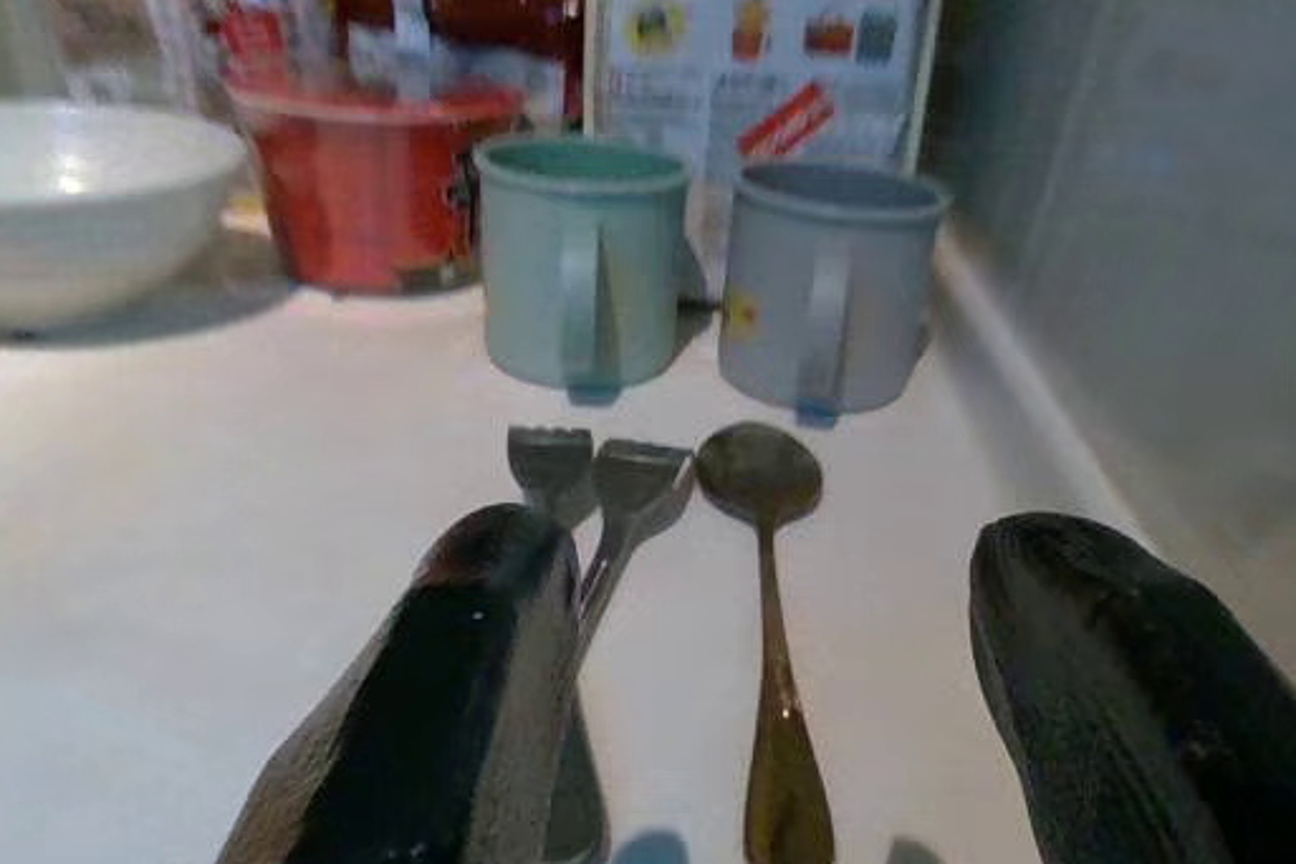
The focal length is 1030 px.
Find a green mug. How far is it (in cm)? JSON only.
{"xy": [582, 243], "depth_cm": 33.6}
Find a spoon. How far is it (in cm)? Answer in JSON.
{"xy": [756, 471], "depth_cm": 33.4}
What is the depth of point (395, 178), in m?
0.424
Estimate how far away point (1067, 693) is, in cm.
8.1
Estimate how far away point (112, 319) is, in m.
0.409
